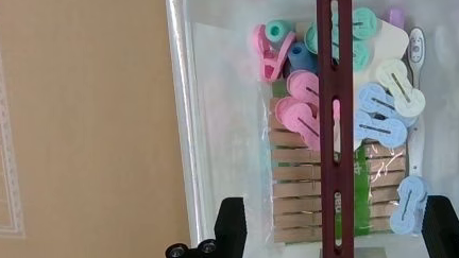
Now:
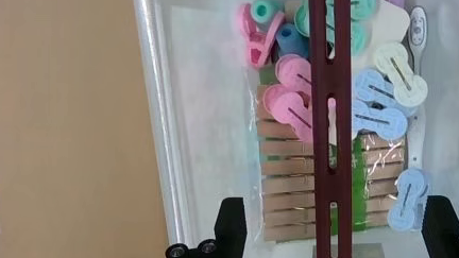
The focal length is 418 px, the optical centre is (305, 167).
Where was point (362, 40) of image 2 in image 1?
[366, 58]
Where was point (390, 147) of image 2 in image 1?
[392, 156]
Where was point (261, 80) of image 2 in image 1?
[274, 93]
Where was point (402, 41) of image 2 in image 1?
[402, 59]
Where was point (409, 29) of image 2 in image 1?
[408, 47]
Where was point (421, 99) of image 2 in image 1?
[419, 109]
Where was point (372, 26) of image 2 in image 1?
[374, 44]
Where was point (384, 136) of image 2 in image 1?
[385, 144]
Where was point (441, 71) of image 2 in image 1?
[438, 86]
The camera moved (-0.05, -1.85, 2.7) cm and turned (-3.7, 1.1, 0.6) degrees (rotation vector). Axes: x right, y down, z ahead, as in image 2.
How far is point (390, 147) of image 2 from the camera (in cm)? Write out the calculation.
Same point in image 1: (392, 156)
Lens distortion: small
Corrected for the turn = (392, 156) rotated by (3.7, -1.1, -0.6) degrees = (384, 128)
Shift in y = 128 - 147 = -19 px
Pixels from centre = 128 - 167 = -39 px
Depth = (focal length × move down - pixels from centre × move ahead) / shift = (418 × (-1.85) - (-39) × 2.7) / (-19) = (-773.3 - (-105.3)) / (-19) = -668 / (-19) = 35.2 cm
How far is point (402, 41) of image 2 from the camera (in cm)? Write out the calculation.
Same point in image 1: (402, 59)
Lens distortion: small
Corrected for the turn = (402, 59) rotated by (3.7, -1.1, -0.6) degrees = (394, 29)
Shift in y = 29 - 41 = -12 px
Pixels from centre = 29 - 167 = -138 px
Depth = (focal length × move down - pixels from centre × move ahead) / shift = (418 × (-1.85) - (-138) × 2.7) / (-12) = (-773.3 - (-372.6)) / (-12) = -400.7 / (-12) = 33.4 cm
